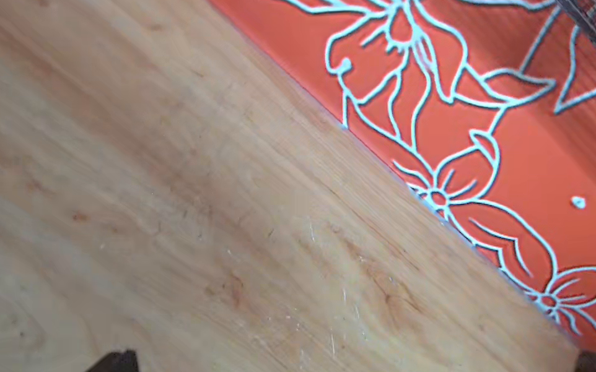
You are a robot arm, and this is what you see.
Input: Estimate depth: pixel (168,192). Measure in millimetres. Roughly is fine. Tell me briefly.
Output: Somewhere near 338 millimeters.
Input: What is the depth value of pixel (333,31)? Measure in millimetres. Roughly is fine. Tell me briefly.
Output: The camera is 470 millimeters from pixel (333,31).
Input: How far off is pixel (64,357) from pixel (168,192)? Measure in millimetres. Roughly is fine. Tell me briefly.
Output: 119 millimeters or so.
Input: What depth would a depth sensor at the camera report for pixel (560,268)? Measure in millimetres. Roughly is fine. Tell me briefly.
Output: 548 millimeters or so.
